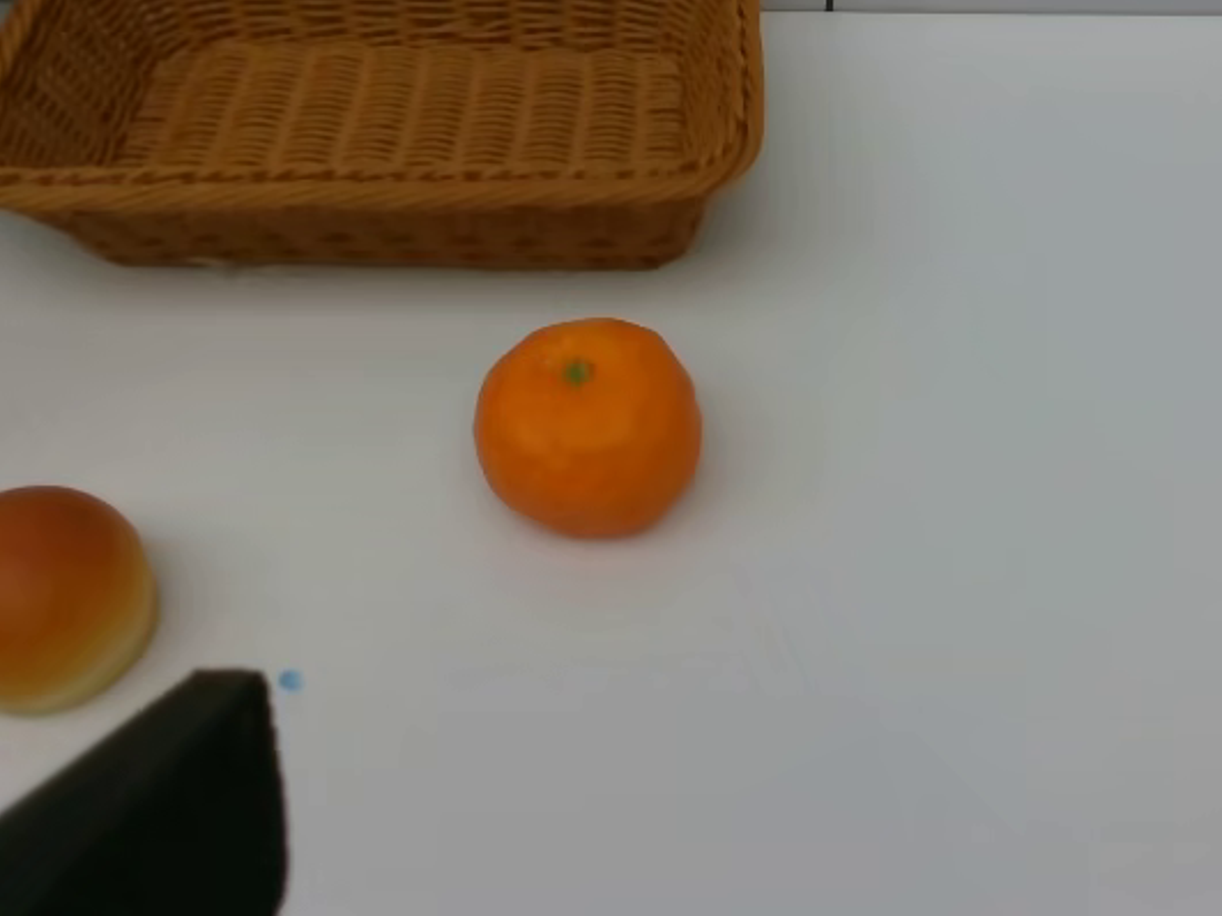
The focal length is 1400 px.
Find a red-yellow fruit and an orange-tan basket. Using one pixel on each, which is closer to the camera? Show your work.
Red-yellow fruit: pixel (65, 597), depth ≈ 38.7 cm
Orange-tan basket: pixel (376, 77), depth ≈ 60.9 cm
Comparison: 38.7 < 60.9
Closer: red-yellow fruit
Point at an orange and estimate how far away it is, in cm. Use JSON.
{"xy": [587, 429], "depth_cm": 42.9}
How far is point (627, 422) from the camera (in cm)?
43.2
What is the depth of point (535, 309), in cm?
52.4
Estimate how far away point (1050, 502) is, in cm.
46.7
